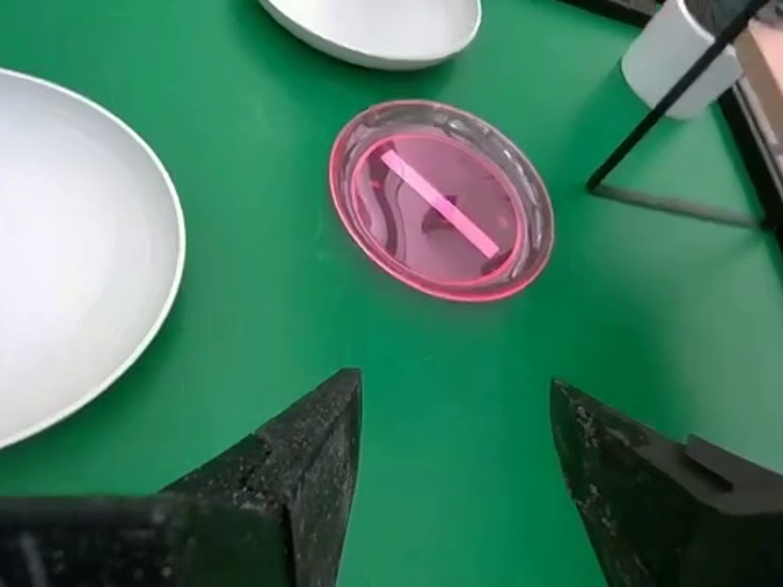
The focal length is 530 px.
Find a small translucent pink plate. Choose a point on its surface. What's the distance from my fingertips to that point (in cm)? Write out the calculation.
Where the fingertips would meet: pixel (448, 386), depth ≈ 10.9 cm
Small translucent pink plate: pixel (436, 185), depth ≈ 35.3 cm
Forward = object depth - fingertip depth = 35.3 - 10.9 = 24.4 cm
Right of the fingertips ≈ 1.5 cm
Down from the fingertips ≈ -9.3 cm
Straight-line distance = sqrt(forward^2 + right^2 + down^2) = sqrt(24.4^2 + 1.5^2 + (-9.3)^2) = 26.2 cm
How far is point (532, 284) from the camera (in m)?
0.345
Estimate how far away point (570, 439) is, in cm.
9.4
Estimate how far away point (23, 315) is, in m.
0.234
